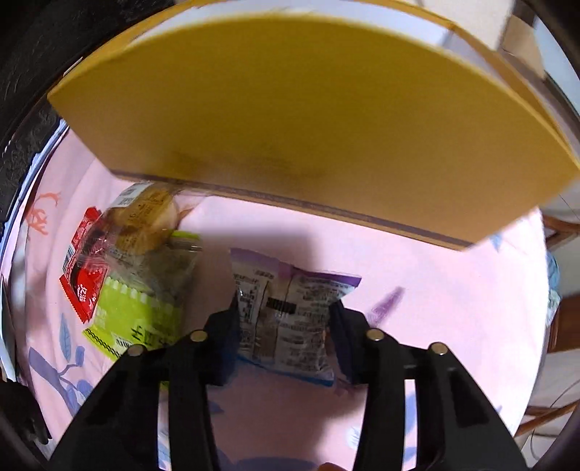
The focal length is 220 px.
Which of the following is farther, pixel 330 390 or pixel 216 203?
pixel 216 203

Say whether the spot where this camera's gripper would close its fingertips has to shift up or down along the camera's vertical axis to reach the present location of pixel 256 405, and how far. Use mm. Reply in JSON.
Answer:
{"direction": "down", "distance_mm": 64}

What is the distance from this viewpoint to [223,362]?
68 millimetres

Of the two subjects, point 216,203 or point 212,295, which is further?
point 216,203

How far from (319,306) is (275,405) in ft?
0.232

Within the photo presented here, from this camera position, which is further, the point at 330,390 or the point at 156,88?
the point at 330,390

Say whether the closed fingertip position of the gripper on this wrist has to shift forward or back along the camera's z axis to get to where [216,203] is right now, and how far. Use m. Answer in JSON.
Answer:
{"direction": "forward", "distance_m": 0.020}

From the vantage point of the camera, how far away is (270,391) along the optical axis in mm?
108

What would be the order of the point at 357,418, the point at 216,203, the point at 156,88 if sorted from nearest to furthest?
the point at 156,88 → the point at 357,418 → the point at 216,203

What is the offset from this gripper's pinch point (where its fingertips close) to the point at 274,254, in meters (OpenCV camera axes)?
(-0.009, -0.026, 0.008)

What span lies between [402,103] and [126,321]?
0.571ft

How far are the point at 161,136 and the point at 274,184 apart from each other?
71 millimetres

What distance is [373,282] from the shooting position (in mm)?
130

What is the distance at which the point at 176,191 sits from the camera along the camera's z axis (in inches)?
5.37

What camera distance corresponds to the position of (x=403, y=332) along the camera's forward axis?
118 mm

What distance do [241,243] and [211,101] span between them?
89 millimetres

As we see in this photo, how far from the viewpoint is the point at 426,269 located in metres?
0.131

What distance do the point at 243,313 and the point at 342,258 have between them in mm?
69

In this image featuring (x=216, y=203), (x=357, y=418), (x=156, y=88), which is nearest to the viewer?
(x=156, y=88)

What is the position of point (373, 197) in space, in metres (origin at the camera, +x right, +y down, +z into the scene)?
(0.045, -0.021, 0.110)

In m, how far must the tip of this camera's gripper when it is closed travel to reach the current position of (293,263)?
0.021

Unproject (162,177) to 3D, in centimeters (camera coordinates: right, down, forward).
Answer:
(-9.5, -4.5, 14.6)

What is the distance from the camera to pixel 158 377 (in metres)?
0.062

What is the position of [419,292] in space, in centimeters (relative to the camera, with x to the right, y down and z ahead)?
(8.7, 3.7, 12.6)

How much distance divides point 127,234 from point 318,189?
115mm

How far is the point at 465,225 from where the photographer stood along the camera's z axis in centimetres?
10.4

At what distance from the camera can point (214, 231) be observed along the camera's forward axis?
0.468 feet
